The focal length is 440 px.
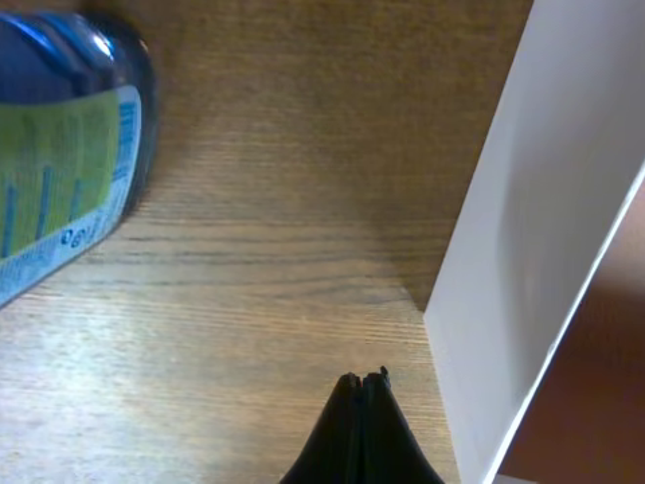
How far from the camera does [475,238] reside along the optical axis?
0.15 m

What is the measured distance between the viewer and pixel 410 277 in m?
0.18

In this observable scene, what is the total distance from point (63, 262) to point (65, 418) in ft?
0.44

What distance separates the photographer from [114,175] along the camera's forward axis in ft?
0.49

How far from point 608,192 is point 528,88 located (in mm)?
63

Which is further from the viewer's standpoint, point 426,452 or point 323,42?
point 426,452

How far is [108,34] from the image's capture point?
14.8cm

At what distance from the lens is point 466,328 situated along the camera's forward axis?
0.14 m

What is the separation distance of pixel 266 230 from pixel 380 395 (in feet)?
0.37

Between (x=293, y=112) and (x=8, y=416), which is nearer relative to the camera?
(x=293, y=112)

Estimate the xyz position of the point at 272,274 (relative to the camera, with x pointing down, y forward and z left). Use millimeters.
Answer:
(14, 191, 21)

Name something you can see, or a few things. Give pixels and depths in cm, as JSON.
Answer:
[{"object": "white wall", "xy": [542, 242], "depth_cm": 10.1}, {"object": "bluish bottle", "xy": [28, 175], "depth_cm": 10.9}]

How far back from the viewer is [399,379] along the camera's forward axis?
0.21 metres

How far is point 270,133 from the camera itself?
168mm

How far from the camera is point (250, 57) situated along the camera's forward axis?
0.16m

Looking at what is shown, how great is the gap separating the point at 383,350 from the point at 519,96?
0.12m

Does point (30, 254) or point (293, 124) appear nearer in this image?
point (30, 254)

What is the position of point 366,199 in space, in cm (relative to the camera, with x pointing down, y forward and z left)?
(-1.7, 17.4, -1.8)
